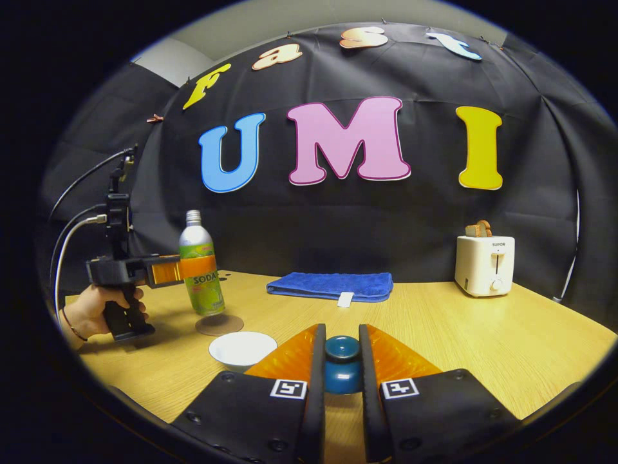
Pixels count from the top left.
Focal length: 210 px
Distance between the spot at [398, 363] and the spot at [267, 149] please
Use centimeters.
79.5
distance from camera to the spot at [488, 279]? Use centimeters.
32.5
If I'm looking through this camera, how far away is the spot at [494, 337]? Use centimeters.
18.6
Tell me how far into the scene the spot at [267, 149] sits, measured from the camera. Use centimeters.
71.4
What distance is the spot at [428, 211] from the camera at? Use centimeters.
54.0
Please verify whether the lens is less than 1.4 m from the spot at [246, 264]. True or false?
true
